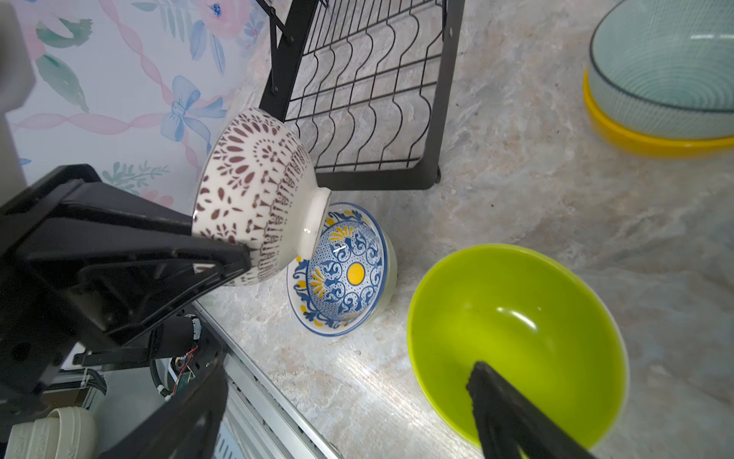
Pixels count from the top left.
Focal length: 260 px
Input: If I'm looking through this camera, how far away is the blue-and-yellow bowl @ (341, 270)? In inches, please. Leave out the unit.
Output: 11.8
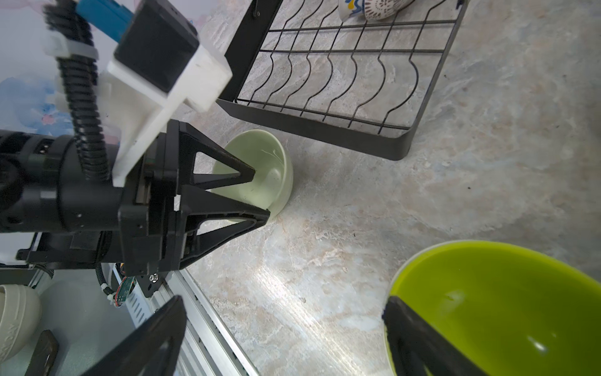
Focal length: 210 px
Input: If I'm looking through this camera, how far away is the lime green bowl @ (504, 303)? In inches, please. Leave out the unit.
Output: 5.9
